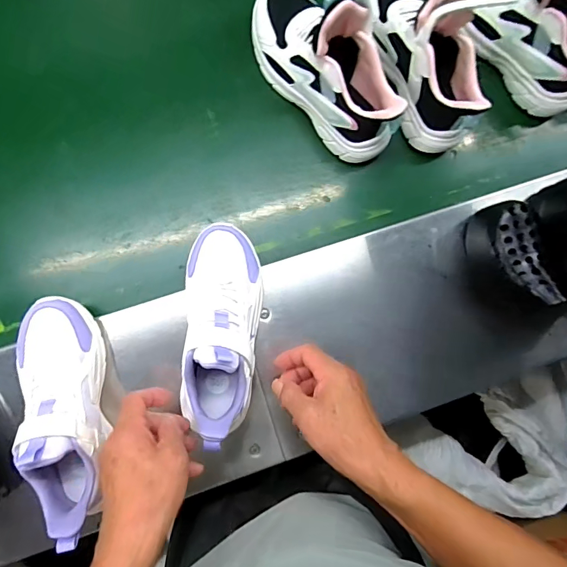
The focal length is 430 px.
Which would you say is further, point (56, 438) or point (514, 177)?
point (514, 177)

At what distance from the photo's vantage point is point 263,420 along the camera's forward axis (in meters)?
0.524

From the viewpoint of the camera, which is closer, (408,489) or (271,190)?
(408,489)

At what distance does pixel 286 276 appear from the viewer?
1.737 feet

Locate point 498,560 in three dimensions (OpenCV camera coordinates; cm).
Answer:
(15.5, 20.1, 31.9)

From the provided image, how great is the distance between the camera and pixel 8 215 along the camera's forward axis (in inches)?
20.06

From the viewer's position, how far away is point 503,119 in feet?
2.039

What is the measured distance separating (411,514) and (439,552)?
37 mm

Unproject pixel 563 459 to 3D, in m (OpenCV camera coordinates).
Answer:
(0.615, 0.389, 0.977)

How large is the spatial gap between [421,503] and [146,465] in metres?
0.219

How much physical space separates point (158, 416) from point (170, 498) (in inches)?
3.93

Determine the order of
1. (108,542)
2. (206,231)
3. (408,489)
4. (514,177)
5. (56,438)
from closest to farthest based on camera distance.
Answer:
1. (108,542)
2. (408,489)
3. (56,438)
4. (206,231)
5. (514,177)

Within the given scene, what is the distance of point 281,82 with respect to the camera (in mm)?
551

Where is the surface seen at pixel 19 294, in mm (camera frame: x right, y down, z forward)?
(-323, 14, 501)

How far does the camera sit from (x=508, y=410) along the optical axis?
958 mm

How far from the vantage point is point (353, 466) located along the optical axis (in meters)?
0.354

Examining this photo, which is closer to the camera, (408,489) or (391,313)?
(408,489)

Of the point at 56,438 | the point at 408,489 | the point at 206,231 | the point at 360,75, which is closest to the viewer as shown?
the point at 408,489

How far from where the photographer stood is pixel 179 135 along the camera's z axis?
553 millimetres

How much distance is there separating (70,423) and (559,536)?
1061mm

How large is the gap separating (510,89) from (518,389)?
63.6 cm

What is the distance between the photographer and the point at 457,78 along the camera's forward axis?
1.807ft

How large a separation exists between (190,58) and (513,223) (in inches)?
17.78
